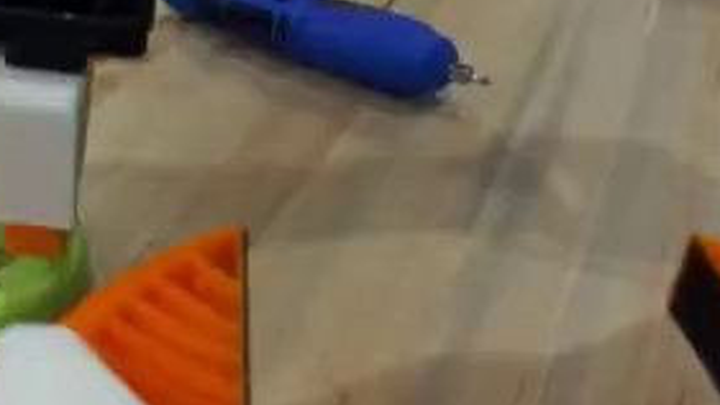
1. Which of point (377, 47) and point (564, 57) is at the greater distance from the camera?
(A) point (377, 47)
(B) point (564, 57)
B
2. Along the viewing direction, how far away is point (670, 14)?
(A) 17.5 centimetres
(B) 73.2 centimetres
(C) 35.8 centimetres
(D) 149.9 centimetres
B
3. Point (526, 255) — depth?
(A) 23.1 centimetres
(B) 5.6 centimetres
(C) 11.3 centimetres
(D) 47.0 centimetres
D
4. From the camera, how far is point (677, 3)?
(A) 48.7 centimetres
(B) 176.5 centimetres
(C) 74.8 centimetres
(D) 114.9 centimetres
C
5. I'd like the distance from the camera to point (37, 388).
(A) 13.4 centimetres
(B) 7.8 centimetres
A
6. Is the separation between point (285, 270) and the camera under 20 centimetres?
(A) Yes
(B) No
B
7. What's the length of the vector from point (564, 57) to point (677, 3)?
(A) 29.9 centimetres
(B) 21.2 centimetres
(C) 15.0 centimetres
C
